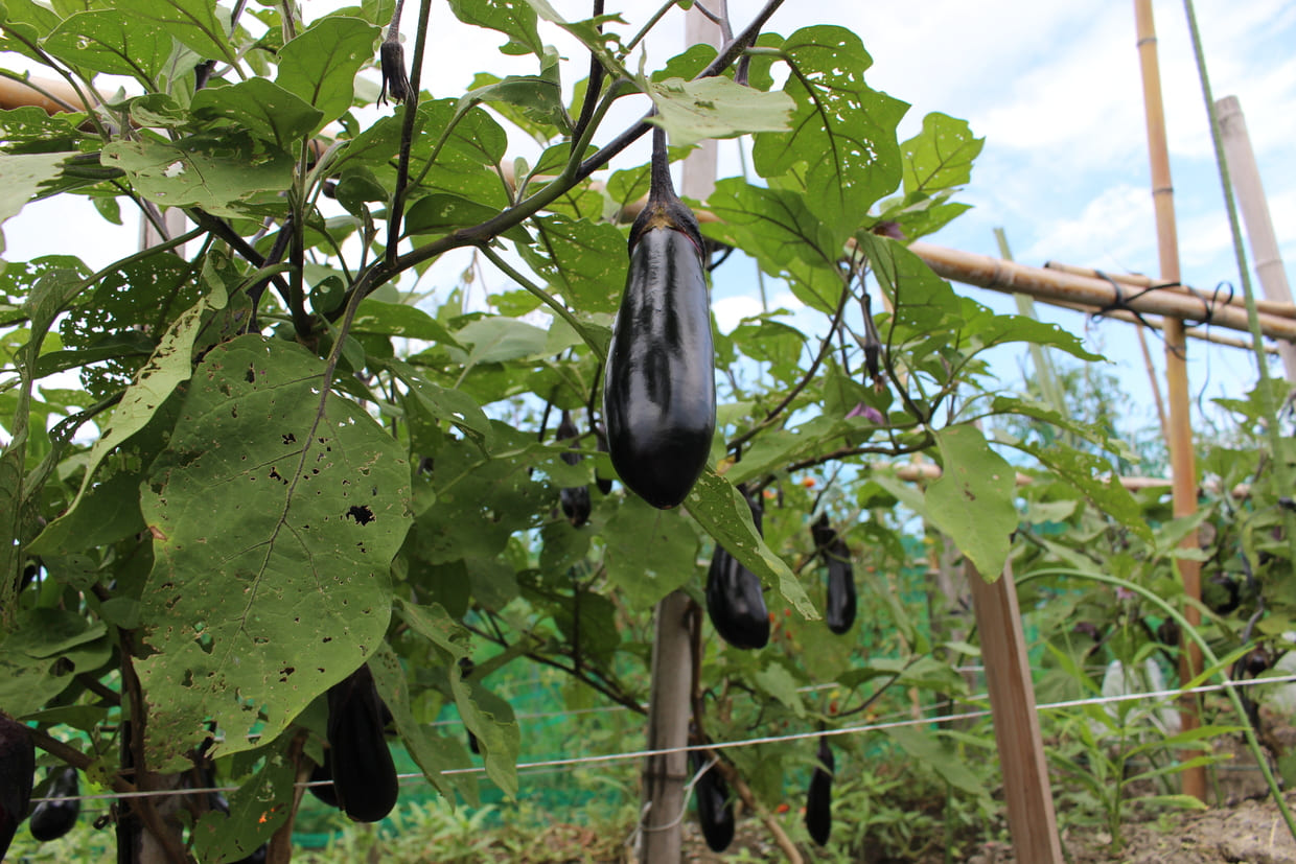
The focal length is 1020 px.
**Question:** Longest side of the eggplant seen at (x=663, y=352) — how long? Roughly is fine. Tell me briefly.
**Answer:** Estimated 18 cm.

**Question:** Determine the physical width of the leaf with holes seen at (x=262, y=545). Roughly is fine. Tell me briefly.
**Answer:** 12 cm, roughly.

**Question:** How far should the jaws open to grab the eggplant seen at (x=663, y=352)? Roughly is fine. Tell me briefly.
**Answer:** roughly 5 cm

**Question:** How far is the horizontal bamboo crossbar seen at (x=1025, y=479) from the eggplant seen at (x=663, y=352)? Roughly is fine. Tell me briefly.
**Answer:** About 145 cm, straight-line.

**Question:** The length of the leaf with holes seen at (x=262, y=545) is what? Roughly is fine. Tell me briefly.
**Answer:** Somewhere around 20 cm.

